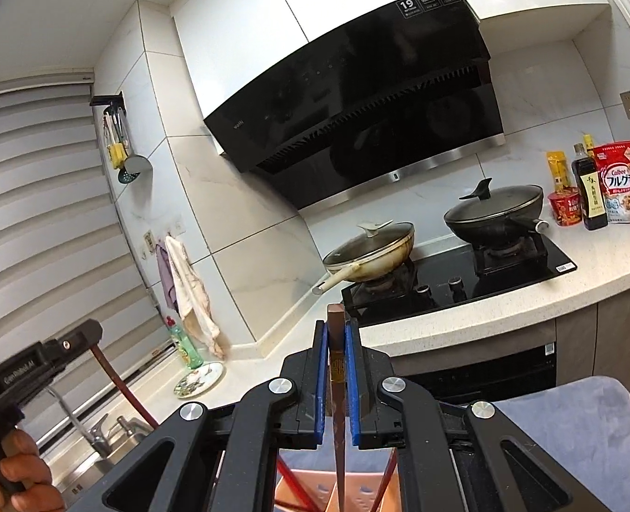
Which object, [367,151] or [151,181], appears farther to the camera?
[367,151]

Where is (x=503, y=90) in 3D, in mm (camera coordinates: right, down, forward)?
(689, -628, 773)

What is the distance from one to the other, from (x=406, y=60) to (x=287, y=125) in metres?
0.410

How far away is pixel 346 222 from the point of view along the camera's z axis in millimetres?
1231

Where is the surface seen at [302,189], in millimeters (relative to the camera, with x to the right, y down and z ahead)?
(-54, -266, 1137)

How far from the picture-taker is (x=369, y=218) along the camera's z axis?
1.180 m

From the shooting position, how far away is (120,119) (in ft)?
2.576

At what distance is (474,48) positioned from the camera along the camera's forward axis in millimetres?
523

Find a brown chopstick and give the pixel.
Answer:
(338,411)

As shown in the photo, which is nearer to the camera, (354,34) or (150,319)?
(354,34)

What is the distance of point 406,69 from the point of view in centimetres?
62.8

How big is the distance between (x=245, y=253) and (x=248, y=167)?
0.998 ft

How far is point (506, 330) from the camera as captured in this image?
507 mm

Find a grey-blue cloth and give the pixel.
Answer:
[582, 434]

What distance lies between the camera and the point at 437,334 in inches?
22.96

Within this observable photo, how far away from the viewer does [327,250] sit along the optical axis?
1.316m

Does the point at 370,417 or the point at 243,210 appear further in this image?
the point at 243,210

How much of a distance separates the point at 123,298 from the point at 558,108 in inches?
72.24

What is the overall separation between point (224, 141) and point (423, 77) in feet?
2.196
